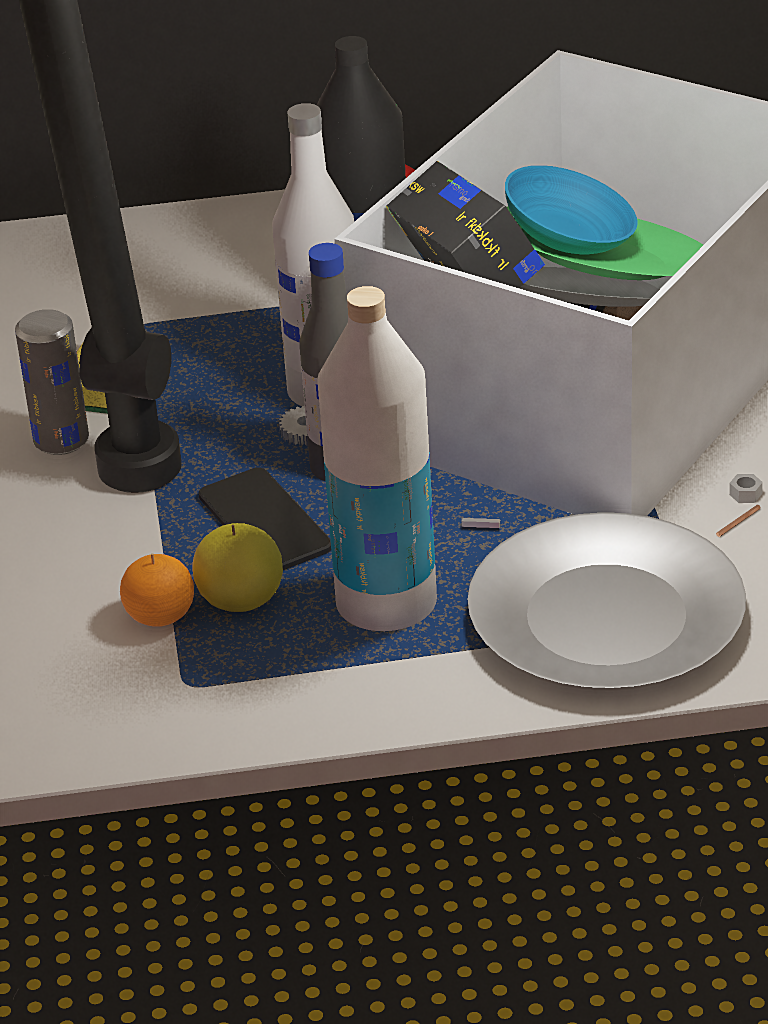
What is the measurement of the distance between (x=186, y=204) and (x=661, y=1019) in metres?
1.00

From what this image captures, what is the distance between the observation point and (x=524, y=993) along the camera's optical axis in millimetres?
2833

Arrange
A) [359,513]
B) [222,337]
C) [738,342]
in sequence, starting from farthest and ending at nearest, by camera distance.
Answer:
1. [222,337]
2. [738,342]
3. [359,513]

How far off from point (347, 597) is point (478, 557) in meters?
0.14

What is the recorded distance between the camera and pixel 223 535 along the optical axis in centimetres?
228.3

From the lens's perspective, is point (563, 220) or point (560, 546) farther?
point (563, 220)

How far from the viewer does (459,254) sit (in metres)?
2.32

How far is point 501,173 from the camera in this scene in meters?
2.60

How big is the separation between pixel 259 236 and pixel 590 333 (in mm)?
637

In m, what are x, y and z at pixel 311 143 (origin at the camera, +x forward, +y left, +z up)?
(2.401, 0.065, 0.331)

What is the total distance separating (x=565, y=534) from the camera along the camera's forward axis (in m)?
2.35

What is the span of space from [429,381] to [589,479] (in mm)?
172

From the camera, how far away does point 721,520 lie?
2379 millimetres

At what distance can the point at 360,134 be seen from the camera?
8.155 ft

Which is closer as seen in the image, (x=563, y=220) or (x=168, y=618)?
(x=168, y=618)

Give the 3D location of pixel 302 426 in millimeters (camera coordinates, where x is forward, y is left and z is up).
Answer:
(2509, 77, 80)

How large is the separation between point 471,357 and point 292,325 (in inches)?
8.60

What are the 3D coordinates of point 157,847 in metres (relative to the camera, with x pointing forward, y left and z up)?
(3.038, 0.258, -0.382)

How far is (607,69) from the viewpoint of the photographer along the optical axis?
2.61 meters

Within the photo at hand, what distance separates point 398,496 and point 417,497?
0.02 meters

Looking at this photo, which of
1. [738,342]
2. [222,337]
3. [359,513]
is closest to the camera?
[359,513]

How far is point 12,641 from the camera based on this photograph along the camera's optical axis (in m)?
2.30
